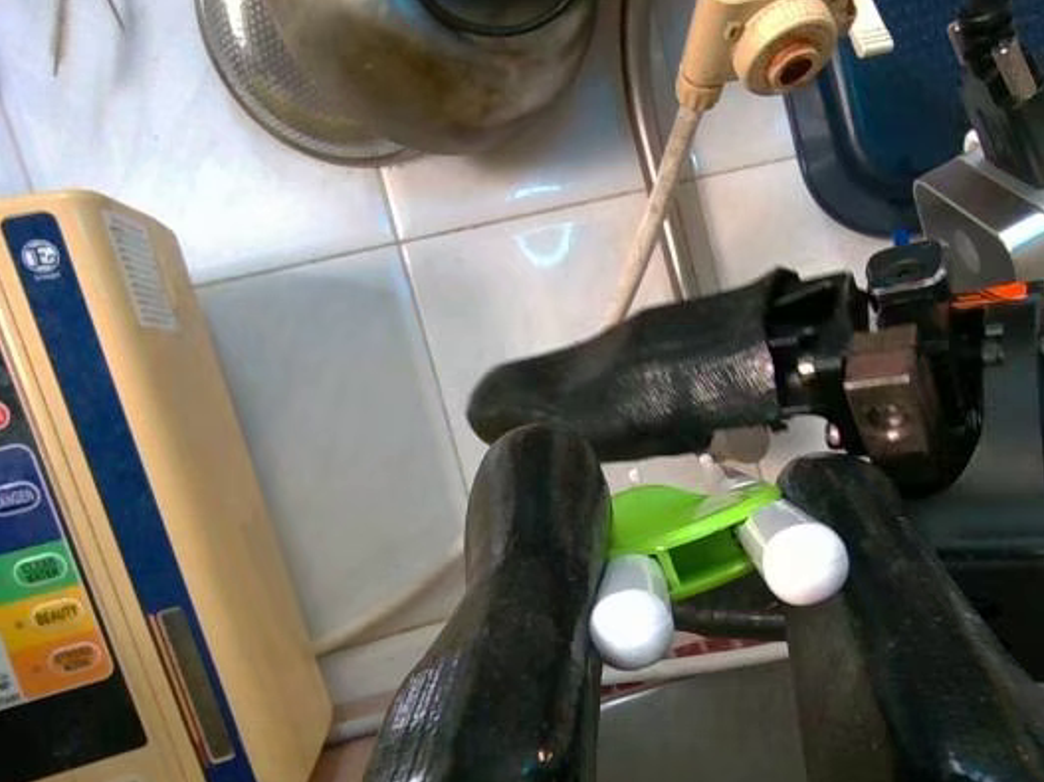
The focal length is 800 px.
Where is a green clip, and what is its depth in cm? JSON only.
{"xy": [682, 527], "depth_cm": 9.6}
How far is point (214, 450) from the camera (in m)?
0.37
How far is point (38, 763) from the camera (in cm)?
31.6
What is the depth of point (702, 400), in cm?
13.5
